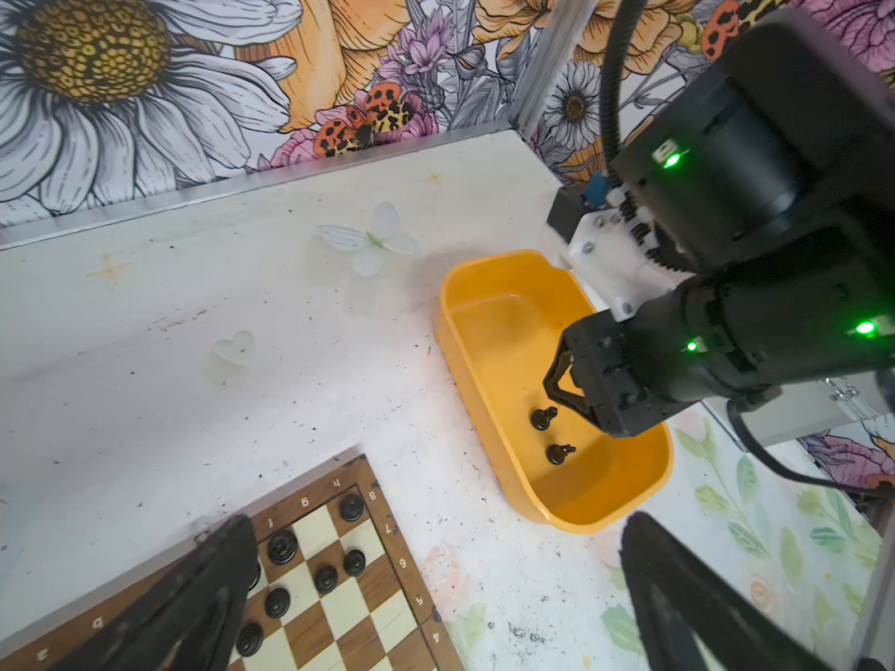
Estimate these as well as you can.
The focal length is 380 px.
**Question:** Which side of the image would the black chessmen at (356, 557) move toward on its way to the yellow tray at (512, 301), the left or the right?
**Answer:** right

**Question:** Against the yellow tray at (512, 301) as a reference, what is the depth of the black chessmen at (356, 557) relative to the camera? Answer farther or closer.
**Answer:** closer

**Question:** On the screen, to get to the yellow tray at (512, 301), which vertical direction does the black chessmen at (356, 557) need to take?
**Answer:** up

